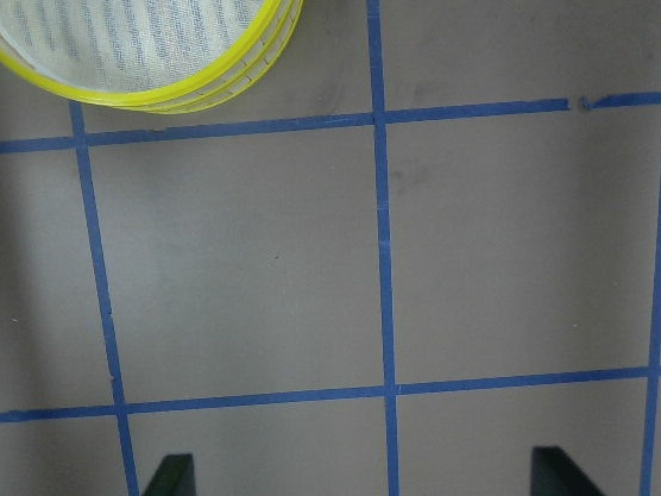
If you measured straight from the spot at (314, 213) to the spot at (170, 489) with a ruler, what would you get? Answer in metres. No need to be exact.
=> about 0.35 metres
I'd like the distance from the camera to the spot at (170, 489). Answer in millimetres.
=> about 123 millimetres
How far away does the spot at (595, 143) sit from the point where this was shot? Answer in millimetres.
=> about 457 millimetres
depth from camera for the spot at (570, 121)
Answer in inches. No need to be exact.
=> about 18 inches
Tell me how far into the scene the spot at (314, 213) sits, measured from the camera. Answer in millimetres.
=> about 464 millimetres
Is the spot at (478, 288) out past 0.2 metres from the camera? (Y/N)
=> Y
